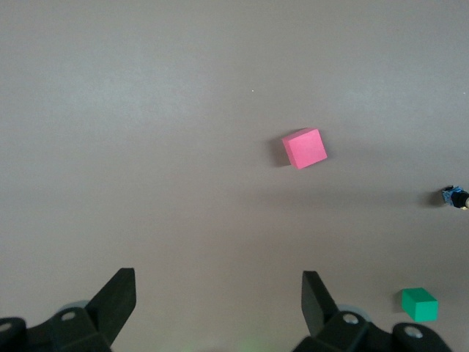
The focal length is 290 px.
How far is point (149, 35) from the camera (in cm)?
53.6
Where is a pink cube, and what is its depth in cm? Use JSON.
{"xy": [303, 144], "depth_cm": 52.9}
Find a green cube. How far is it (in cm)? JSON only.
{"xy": [419, 303], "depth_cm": 61.8}
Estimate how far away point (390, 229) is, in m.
0.633
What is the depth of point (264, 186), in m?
0.604
